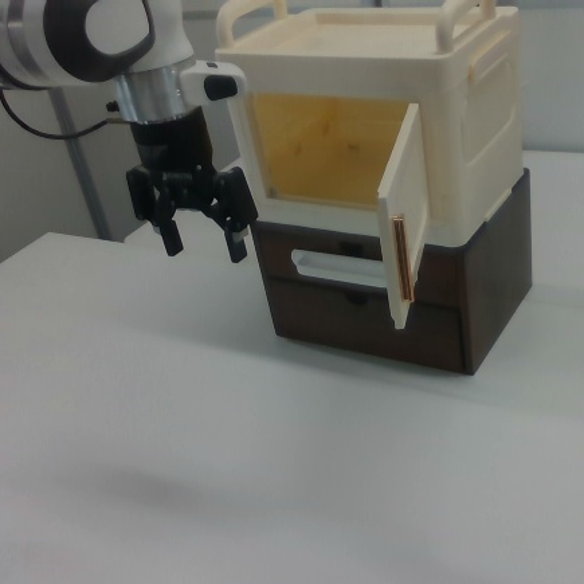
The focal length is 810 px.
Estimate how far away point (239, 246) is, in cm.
88.2
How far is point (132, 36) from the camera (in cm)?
71.9
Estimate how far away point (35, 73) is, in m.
0.713
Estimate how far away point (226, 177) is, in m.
0.835
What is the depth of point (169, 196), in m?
0.877
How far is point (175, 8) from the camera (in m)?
0.777
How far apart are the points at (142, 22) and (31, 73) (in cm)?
10.7
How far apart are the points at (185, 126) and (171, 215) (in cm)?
13.7
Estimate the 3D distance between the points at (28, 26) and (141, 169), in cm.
23.6
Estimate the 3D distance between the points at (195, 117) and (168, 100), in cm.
4.2
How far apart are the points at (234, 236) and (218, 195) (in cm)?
4.9
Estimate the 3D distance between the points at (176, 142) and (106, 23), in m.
0.148
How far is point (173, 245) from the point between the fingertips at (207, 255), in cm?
4.5
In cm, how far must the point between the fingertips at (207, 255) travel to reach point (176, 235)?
4.8
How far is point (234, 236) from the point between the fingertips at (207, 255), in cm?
6.1
